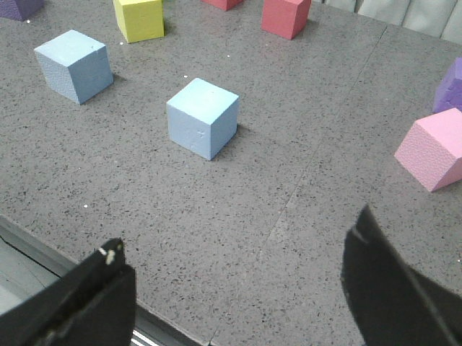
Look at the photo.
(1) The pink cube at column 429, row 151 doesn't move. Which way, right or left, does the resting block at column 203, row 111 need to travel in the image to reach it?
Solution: Right
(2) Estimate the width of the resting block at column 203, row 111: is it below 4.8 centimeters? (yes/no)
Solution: No
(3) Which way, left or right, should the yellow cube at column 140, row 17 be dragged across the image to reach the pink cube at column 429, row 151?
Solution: Right
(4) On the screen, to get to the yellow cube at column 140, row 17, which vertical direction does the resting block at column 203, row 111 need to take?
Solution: Up
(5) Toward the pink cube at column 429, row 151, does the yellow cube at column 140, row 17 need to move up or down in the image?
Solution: Down
